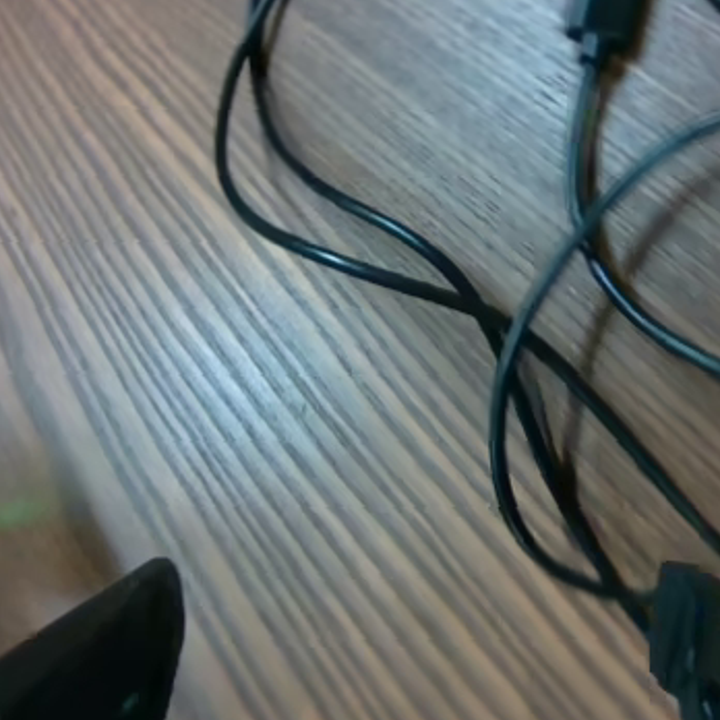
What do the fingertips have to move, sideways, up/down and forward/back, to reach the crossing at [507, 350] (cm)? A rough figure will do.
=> 2 right; 1 up; 6 forward
